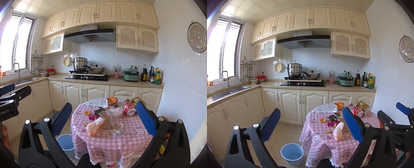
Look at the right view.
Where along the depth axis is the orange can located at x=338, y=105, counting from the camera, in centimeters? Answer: The orange can located at x=338, y=105 sits about 65 cm away.
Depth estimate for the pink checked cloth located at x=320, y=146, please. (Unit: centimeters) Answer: Its depth is about 33 cm.
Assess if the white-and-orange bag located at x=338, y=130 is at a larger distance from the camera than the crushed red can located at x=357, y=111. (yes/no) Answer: no
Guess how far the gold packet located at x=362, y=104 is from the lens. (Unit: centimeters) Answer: Estimated at 55 cm.
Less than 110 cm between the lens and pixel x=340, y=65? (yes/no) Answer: no
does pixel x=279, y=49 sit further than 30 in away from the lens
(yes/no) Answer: yes
